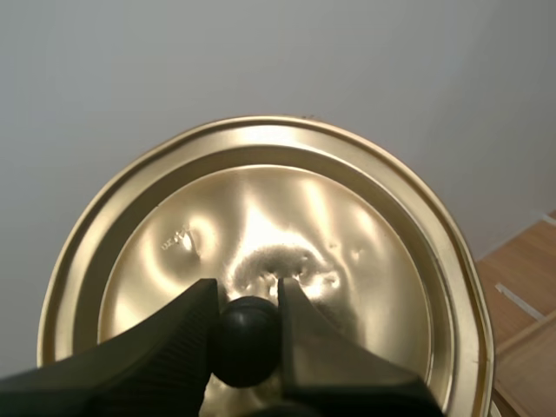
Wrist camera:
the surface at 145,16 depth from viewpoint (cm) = 29.7
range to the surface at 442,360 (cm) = 12.0
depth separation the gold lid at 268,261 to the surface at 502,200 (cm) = 43.5
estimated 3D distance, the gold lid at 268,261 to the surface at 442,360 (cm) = 7.3
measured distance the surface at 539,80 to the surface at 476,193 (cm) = 17.9
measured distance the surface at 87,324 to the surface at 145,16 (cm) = 27.4
